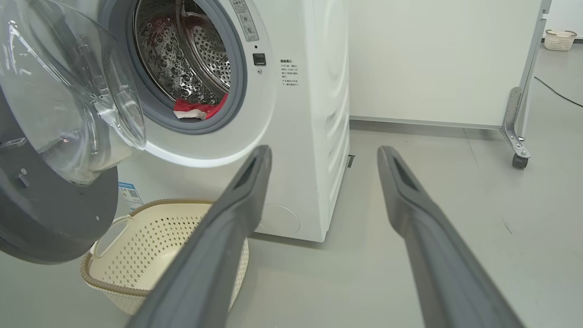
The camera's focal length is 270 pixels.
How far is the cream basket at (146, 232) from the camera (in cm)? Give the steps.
Physical size ~ 22.9 cm
Opposite edges: (104, 292), (170, 200)
Size in pixels = sqrt((170 - 104)**2 + (292 - 200)**2) = 113 px
Depth = focal length * physical size / size in pixels = 270 * 22.9 / 113 = 54.7 cm
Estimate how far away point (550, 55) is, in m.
2.08
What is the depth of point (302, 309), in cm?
54.4
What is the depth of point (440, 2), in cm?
84.1
